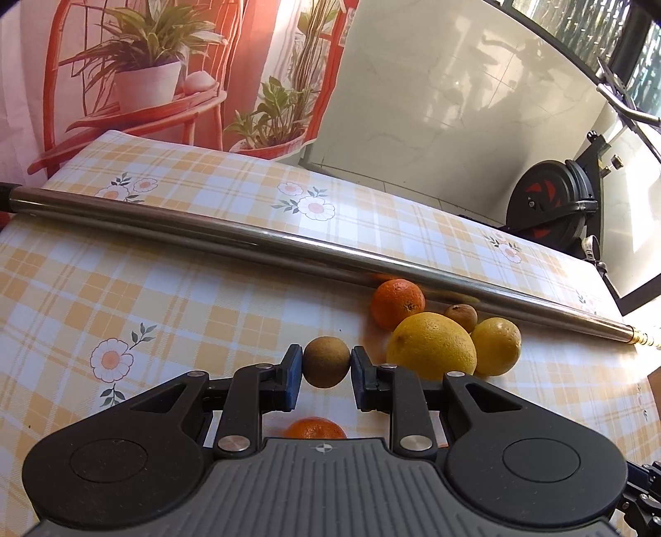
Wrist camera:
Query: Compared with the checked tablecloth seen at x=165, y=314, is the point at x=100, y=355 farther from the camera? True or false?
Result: false
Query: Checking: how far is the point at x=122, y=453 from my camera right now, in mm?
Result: approximately 50 mm
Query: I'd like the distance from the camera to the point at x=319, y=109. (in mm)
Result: approximately 963 mm
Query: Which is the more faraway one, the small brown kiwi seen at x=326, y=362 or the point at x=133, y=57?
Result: the point at x=133, y=57
